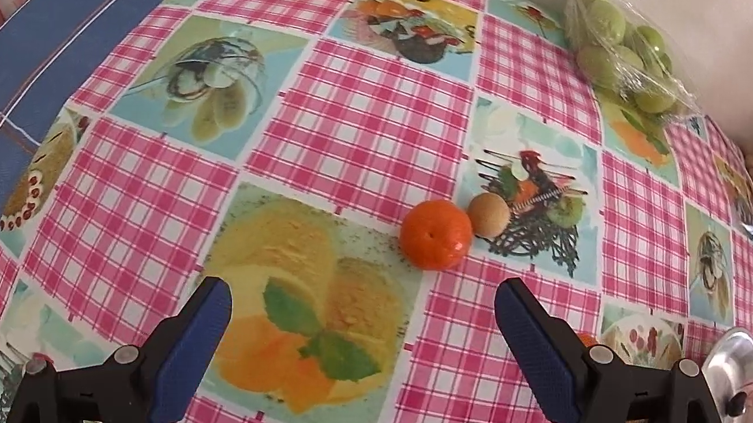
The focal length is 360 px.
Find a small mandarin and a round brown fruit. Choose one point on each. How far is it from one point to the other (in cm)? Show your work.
Small mandarin: pixel (437, 235), depth ≈ 16.8 cm
Round brown fruit: pixel (489, 215), depth ≈ 18.8 cm
Offset in the image plane ≈ 3.5 cm
Depth offset = 18.8 − 16.8 = 2.0 cm
Distance = √(offset in the image plane² + depth offset²) = √(3.5² + 2.0²) = 4.0 cm
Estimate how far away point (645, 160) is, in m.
0.252
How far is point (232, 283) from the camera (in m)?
0.172
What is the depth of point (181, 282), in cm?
16.7
